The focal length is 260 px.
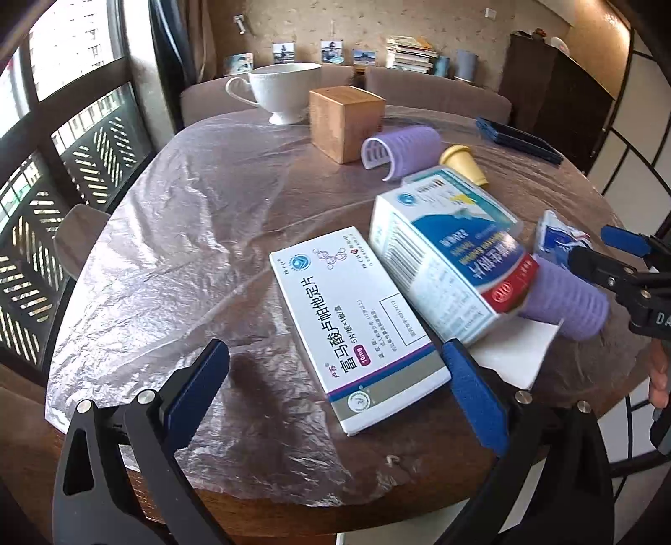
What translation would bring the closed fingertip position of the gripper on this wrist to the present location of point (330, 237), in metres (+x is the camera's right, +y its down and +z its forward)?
(-0.001, -0.054, 0.002)

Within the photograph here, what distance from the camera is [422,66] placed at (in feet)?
3.506

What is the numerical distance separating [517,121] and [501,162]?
1594 millimetres

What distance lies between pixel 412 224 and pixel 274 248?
85 mm

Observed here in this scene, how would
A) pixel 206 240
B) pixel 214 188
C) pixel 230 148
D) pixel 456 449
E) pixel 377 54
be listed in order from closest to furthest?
pixel 456 449 → pixel 206 240 → pixel 214 188 → pixel 230 148 → pixel 377 54

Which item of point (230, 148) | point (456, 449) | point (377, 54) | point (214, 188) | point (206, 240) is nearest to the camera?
point (456, 449)

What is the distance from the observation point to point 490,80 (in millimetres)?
1158

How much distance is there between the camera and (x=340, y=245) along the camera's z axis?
0.129 metres

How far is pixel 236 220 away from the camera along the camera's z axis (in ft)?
0.546

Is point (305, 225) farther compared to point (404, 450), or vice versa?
point (305, 225)

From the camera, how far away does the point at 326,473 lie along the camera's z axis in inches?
3.25

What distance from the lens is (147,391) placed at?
0.063 metres

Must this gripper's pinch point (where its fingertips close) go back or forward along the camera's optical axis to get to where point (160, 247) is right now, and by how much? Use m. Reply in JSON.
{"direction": "forward", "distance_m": 0.022}

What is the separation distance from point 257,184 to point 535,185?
29.8 centimetres

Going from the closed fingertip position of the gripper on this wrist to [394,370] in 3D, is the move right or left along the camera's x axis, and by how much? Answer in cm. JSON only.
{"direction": "right", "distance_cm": 2.4}

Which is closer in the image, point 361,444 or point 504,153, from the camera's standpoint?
point 361,444

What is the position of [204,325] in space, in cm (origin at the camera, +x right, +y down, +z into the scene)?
(-6.7, 2.7, 12.1)

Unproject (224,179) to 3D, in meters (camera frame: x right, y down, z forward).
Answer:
(-0.094, -0.081, 0.197)

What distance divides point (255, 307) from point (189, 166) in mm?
188

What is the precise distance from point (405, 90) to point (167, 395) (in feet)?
4.858

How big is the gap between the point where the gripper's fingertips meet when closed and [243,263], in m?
0.068

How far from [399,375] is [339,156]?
0.178m

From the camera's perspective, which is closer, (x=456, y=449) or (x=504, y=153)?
(x=456, y=449)

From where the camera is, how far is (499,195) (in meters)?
0.195

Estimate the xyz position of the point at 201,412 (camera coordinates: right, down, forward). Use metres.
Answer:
(-0.049, 0.052, 0.077)

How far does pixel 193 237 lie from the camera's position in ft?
0.515

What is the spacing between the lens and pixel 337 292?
0.369 ft
